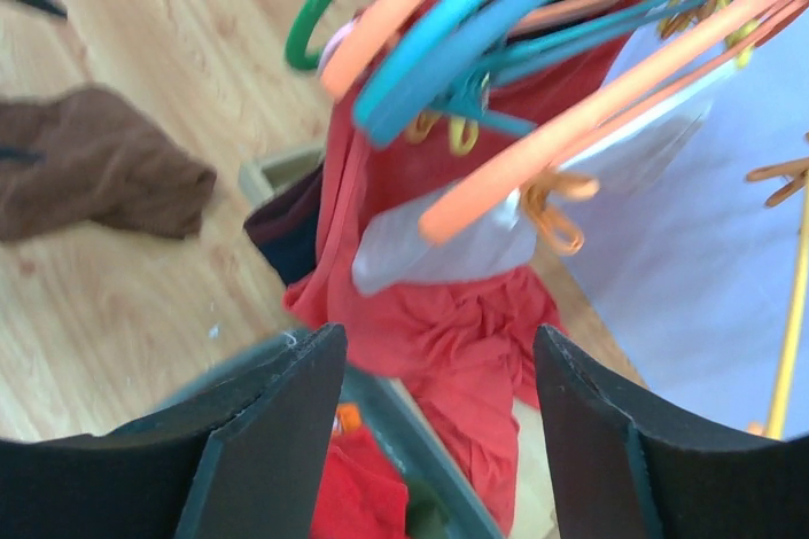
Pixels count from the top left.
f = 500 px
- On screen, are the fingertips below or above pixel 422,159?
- below
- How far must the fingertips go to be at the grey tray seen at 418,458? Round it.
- approx. 40 cm
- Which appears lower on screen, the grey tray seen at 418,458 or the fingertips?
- the grey tray seen at 418,458
